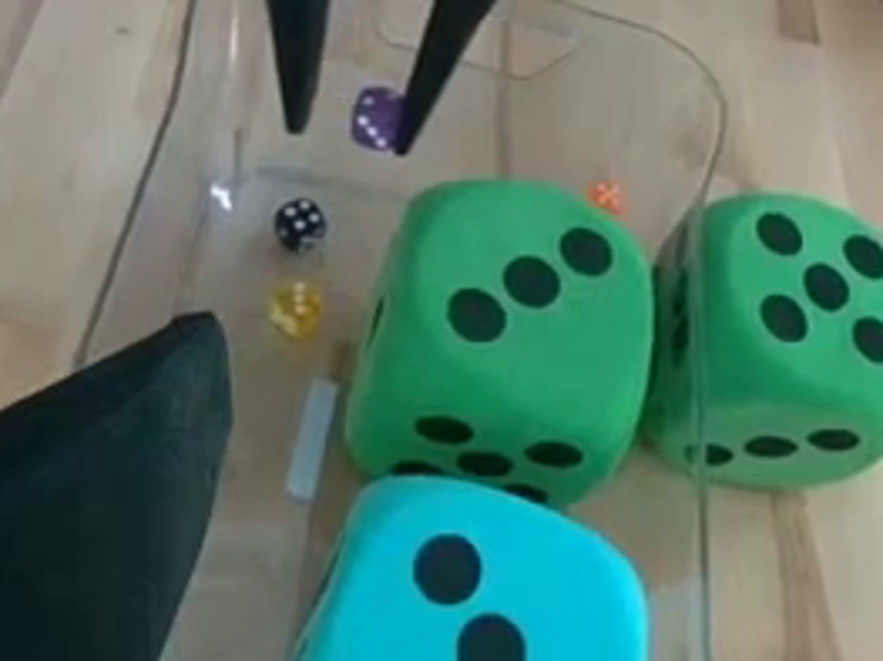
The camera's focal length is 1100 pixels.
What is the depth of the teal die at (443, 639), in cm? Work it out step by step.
Real span ~ 8.3 cm
Opposite edges: (303, 639), (646, 639)
Span in the image = 646 - 303 = 343 px
Distance from the camera = focal length * real span / span in the image = 1100 * 8.3 / 343 = 26.6 cm
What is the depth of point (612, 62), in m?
0.503
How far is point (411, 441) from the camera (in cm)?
31.6
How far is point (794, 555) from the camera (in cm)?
39.0
